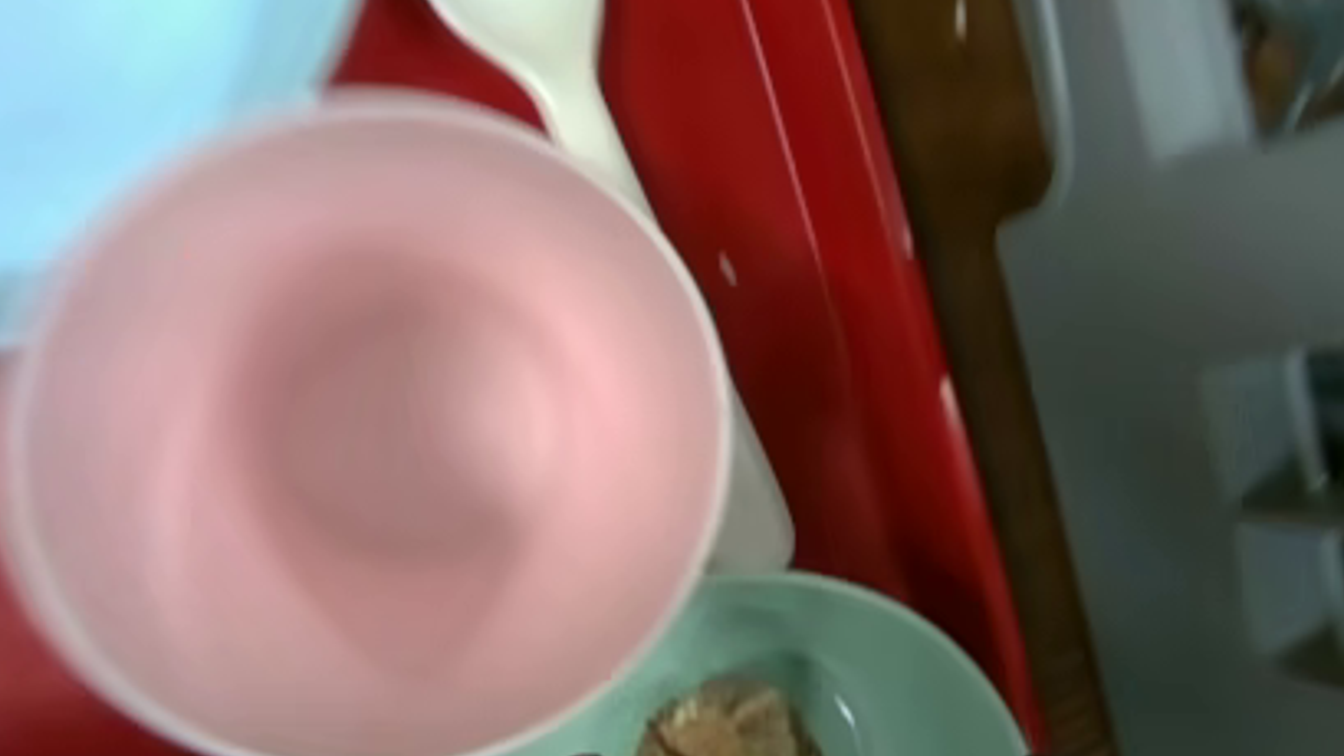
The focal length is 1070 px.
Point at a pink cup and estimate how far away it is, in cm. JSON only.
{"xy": [356, 412], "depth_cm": 18.5}
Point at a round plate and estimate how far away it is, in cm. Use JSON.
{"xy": [57, 1], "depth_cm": 17.3}
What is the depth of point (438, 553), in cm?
18.7
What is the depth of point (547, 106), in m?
0.192
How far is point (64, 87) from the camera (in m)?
0.174
